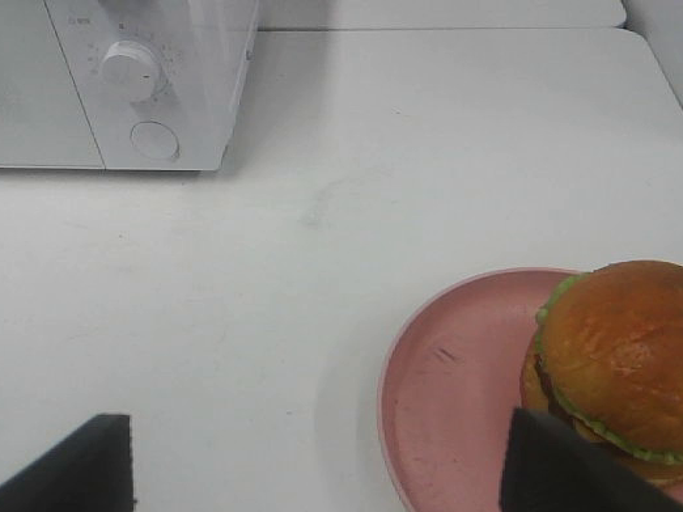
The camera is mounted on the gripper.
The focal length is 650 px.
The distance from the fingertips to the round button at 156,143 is 0.425 m.
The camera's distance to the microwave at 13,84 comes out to 0.471 m.
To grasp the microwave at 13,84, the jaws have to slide left.
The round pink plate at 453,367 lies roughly 0.308 m from the fingertips.
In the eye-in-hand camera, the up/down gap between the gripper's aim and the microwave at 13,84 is 0.041 m up.
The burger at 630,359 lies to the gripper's right.
